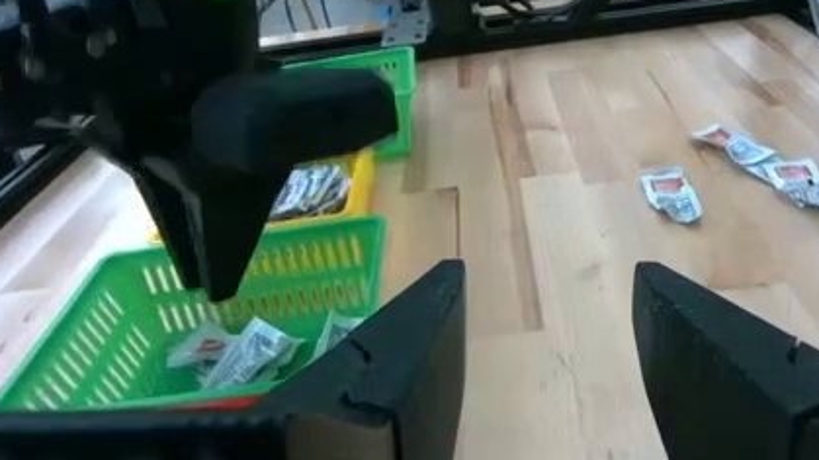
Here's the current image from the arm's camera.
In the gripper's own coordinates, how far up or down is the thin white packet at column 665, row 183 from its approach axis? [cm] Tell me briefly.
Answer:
Move the gripper 9.7 cm down.
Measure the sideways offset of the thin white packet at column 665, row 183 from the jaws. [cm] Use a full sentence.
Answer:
I need to move sideways to line up with the thin white packet at column 665, row 183, and the move is 10.6 cm to the right.
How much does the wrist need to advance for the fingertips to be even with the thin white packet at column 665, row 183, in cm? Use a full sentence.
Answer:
For the fingertips to be even with the thin white packet at column 665, row 183, the arm must advance 31.2 cm.
